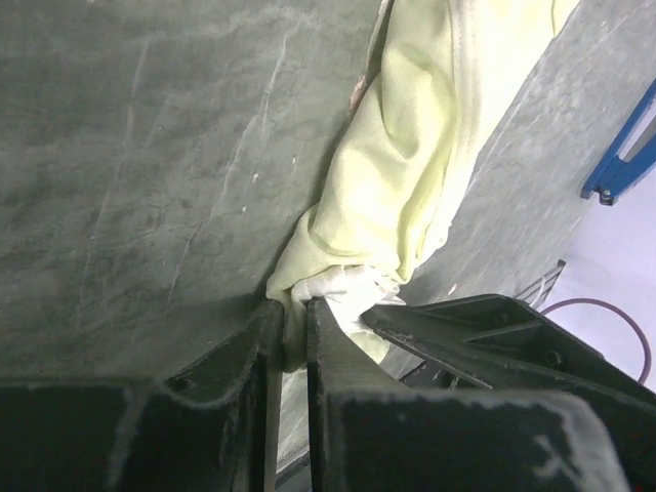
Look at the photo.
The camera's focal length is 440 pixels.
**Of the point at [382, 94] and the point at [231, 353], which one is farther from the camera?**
the point at [382, 94]

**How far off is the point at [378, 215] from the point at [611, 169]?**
45.6 cm

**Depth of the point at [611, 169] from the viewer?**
48.6 cm

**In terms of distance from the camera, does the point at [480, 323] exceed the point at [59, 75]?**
yes

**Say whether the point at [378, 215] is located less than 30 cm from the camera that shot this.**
yes

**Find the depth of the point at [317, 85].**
11.6 cm

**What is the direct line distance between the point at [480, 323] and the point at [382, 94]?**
11.9 cm

